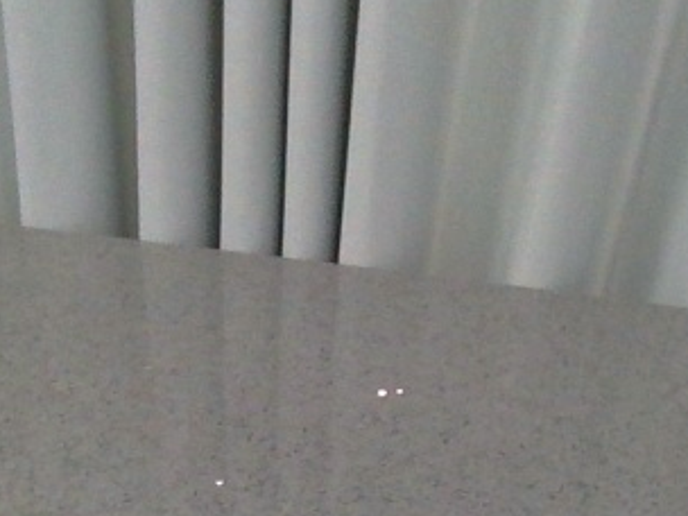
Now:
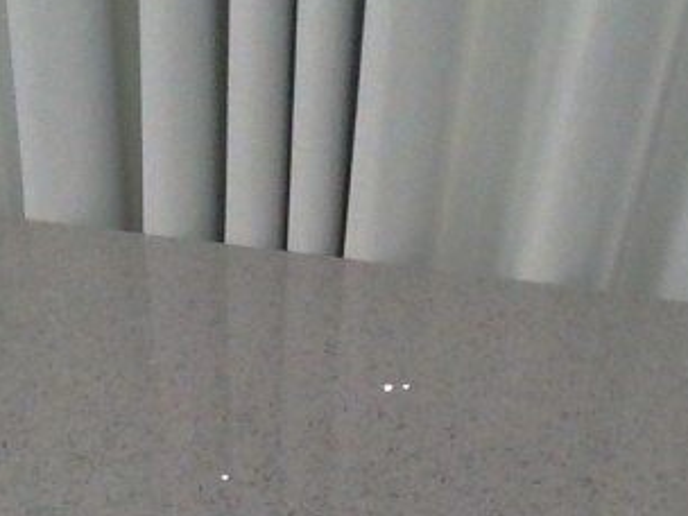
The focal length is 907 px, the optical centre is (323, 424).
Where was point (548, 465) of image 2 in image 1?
[541, 469]
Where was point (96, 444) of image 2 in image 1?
[91, 450]
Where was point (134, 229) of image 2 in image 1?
[130, 236]
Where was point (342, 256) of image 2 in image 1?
[337, 262]
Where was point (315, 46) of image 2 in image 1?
[309, 53]
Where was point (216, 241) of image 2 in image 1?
[211, 247]
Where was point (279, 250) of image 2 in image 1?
[274, 256]
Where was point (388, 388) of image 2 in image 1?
[382, 393]
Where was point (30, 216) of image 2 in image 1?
[26, 222]
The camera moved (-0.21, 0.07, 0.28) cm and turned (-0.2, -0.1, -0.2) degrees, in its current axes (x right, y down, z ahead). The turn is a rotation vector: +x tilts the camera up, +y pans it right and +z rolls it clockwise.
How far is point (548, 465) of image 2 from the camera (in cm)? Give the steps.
In image 1: (541, 469)
Lens distortion: small
Corrected for the turn = (541, 469) rotated by (0.2, 0.1, 0.2) degrees = (542, 467)
Disparity in x = 542 - 548 = -6 px, too small to triangulate
Depth ~ 49.7 cm
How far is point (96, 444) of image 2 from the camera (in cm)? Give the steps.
In image 1: (91, 450)
Lens distortion: small
Corrected for the turn = (91, 450) rotated by (0.2, 0.1, 0.2) degrees = (93, 446)
Disparity in x = 93 - 96 = -3 px, too small to triangulate
Depth ~ 49.4 cm
